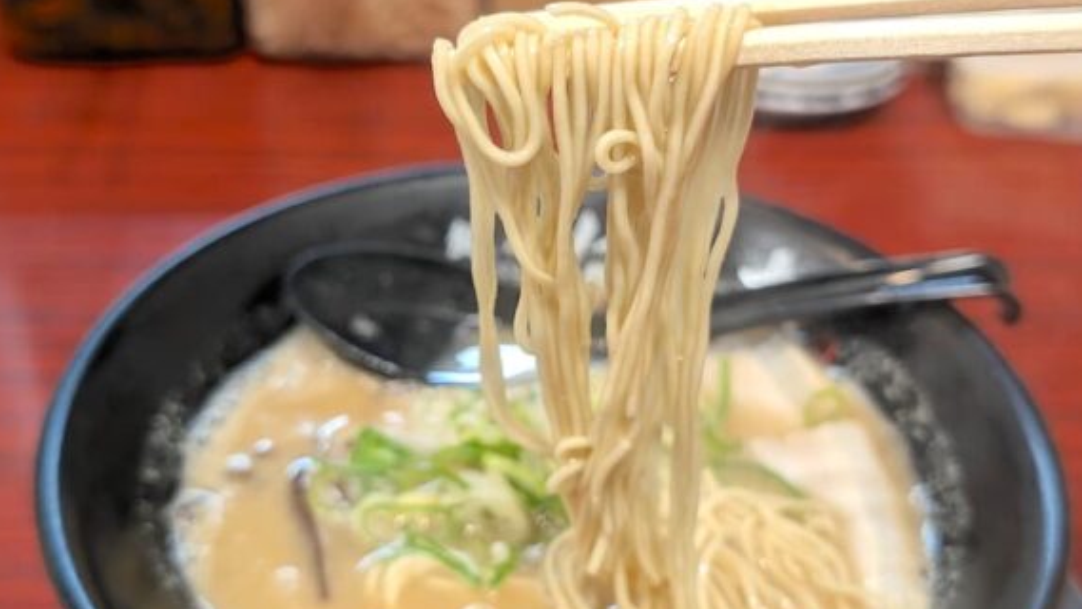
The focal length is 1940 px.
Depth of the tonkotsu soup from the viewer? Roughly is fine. 46 cm.
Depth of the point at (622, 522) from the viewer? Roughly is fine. 43 cm.
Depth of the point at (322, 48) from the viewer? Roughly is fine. 66 cm.
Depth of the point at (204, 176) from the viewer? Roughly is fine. 61 cm.
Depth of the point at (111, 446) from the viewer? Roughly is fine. 44 cm.
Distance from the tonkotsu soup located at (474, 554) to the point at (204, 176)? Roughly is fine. 20 cm.
